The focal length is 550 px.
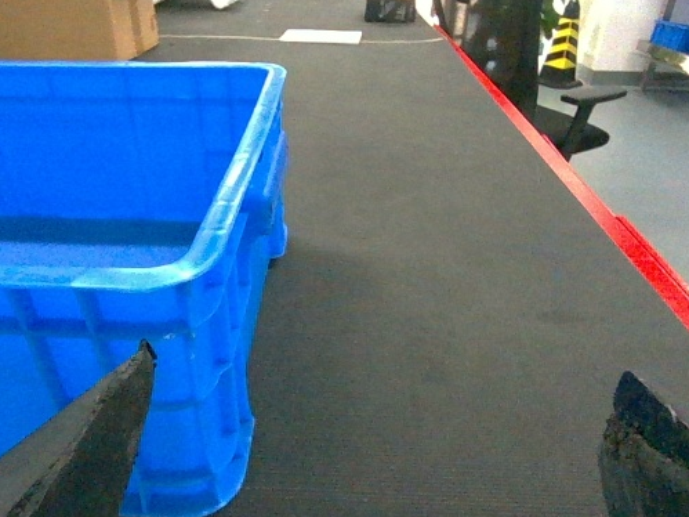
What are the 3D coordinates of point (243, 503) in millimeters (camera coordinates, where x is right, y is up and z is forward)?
(-57, -139, 313)

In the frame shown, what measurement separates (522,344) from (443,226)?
7.62 inches

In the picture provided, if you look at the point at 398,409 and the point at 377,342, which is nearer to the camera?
the point at 398,409

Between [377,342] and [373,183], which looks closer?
[377,342]

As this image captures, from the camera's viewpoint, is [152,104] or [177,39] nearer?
[152,104]

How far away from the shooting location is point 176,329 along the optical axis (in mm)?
229

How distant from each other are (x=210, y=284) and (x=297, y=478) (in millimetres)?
151

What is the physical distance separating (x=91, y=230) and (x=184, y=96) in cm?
16.7

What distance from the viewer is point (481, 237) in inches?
22.88

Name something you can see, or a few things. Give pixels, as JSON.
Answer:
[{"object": "black office chair", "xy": [507, 15]}]

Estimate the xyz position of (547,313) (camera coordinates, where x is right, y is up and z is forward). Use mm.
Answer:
(170, -46, 475)

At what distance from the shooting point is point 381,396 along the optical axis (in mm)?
386

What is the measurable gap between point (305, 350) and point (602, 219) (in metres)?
0.390

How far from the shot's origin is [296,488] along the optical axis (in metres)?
0.323

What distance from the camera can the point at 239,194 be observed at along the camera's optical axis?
0.898 ft

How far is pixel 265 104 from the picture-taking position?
0.382m

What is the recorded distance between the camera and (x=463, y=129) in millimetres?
873

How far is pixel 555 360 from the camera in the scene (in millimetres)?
426
